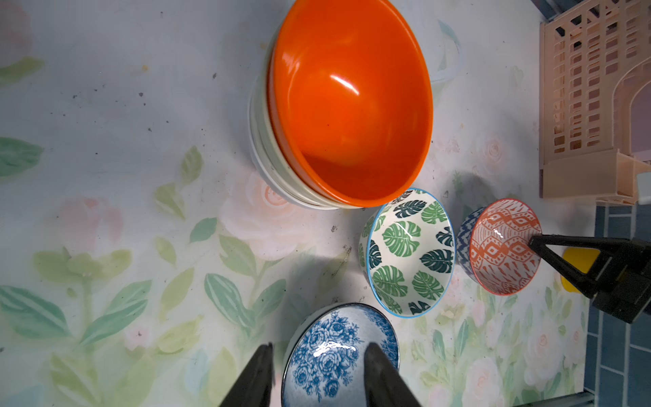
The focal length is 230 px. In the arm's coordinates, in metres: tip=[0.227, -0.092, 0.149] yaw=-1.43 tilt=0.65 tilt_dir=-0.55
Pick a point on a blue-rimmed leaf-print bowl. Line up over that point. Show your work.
Blue-rimmed leaf-print bowl: at (408, 249)
Spot straight below the gripper: (255, 276)
Offset right in the image: about 0.182 m
Offset up in the image: about 0.016 m
Image right, in the arm's axes = (cos(yaw), sin(yaw)) = (cos(-1.43), sin(-1.43)) = (0.140, -0.990)
Image up, in the arm's axes = (-sin(yaw), cos(yaw)) = (0.990, 0.140)
Move = offset right * image right + offset up * image up = 0.182 * (0.140, -0.990) + 0.016 * (0.990, 0.140) = (0.041, -0.178) m
Goal = tip + move = (0.227, -0.092) + (0.041, -0.178) = (0.268, -0.270) m
Length of the move = sqrt(0.041^2 + (-0.178)^2) = 0.183 m
Already lined up (within 0.02 m)? 0.183 >= 0.02, so no
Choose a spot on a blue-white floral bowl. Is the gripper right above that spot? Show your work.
Blue-white floral bowl: at (333, 336)
Spot straight below the gripper: (255, 276)
Offset right in the image: about 0.078 m
Offset up in the image: about -0.065 m
Image right, in the arm's axes = (cos(yaw), sin(yaw)) = (cos(-1.43), sin(-1.43)) = (0.140, -0.990)
Image up, in the arm's axes = (-sin(yaw), cos(yaw)) = (0.990, 0.140)
Move = offset right * image right + offset up * image up = 0.078 * (0.140, -0.990) + (-0.065) * (0.990, 0.140) = (-0.053, -0.086) m
Goal = tip + move = (0.227, -0.092) + (-0.053, -0.086) = (0.174, -0.178) m
Length of the move = sqrt((-0.053)^2 + (-0.086)^2) = 0.101 m
Lined up (within 0.02 m)? 0.101 >= 0.02, so no
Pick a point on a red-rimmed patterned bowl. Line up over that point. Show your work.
Red-rimmed patterned bowl: at (502, 265)
Spot straight below the gripper: (255, 276)
Offset right in the image: about 0.348 m
Offset up in the image: about -0.011 m, after correcting for the viewing angle (in raw pixels, the point is above the landing spot)
Image right, in the arm's axes = (cos(yaw), sin(yaw)) = (cos(-1.43), sin(-1.43)) = (0.140, -0.990)
Image up, in the arm's axes = (-sin(yaw), cos(yaw)) = (0.990, 0.140)
Move = offset right * image right + offset up * image up = 0.348 * (0.140, -0.990) + (-0.011) * (0.990, 0.140) = (0.038, -0.346) m
Goal = tip + move = (0.227, -0.092) + (0.038, -0.346) = (0.265, -0.438) m
Length of the move = sqrt(0.038^2 + (-0.346)^2) = 0.348 m
Already lined up (within 0.02 m)? 0.348 >= 0.02, so no
